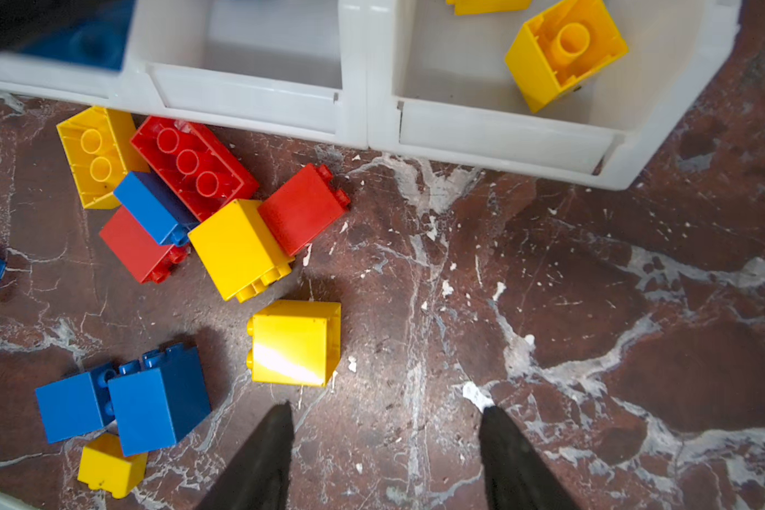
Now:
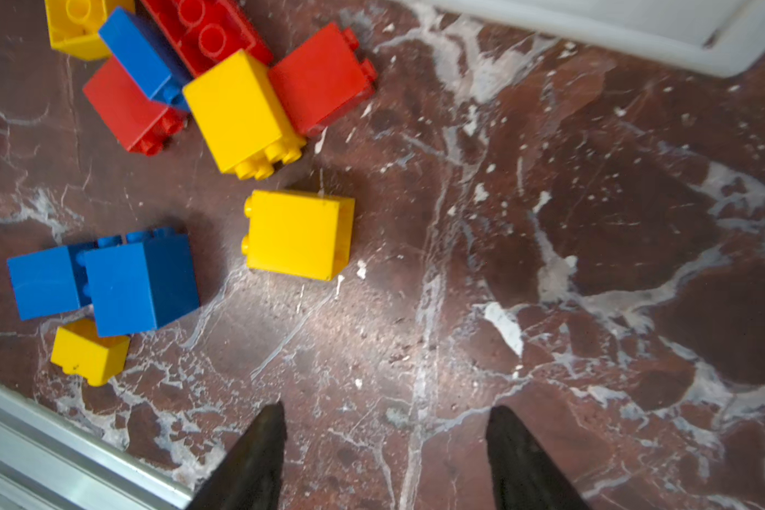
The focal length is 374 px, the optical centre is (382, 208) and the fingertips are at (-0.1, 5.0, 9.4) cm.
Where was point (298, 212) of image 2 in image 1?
[293, 329]
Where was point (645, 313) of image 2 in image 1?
[597, 379]
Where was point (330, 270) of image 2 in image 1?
[324, 377]
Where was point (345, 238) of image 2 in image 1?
[335, 340]
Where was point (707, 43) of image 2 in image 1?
[594, 173]
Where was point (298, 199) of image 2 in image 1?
[292, 318]
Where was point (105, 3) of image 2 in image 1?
[123, 163]
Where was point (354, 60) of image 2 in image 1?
[329, 191]
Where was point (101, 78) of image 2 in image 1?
[114, 224]
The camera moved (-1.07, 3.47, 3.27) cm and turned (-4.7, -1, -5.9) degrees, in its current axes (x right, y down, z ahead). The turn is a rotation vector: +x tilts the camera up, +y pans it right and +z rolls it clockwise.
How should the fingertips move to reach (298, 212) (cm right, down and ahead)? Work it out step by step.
In image 1: (293, 329)
Lens distortion: small, but non-square pixels can throw off triangulation
Estimated depth ≈ 15.7 cm
Right of the camera = (x − centre x) × depth ÷ focal length = (298 − 382) × 15.7 ÷ 374 = -3.5 cm
Down from the camera = (y − centre y) × depth ÷ focal length = (212 − 208) × 15.7 ÷ 374 = 0.2 cm
Offset = (right, down, depth) − fingertips = (-3.5, 0.2, 15.7) − (-0.1, 5.0, 9.4) = (-3.4, -4.8, 6.3) cm
If I closed now, would that point be between the fingertips? no
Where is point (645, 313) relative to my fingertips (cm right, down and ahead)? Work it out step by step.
In image 1: (597, 379)
Lens distortion: small
Without the rotation = (597, 379) rotated by (4.7, 1, 5.9) degrees = (581, 365)
Shift in x = 581 − 645 = -64 px
Pixels from centre = 581 − 382 = 199 px
Depth = (focal length × move right − pixels from centre × move ahead) ÷ shift = (374 × (-1.07) − 199 × 3.27) ÷ (-64) = (-400.18 − 650.73) ÷ (-64) = -1050.91 ÷ (-64) = 16.4 cm
Right of the camera ≈ 11.6 cm
Down from the camera ≈ 4.3 cm
Offset = (right, down, depth) − fingertips = (11.6, 4.3, 16.4) − (-0.1, 5.0, 9.4) = (11.7, -0.7, 7.0) cm
If I closed now, would that point be between the fingertips? no
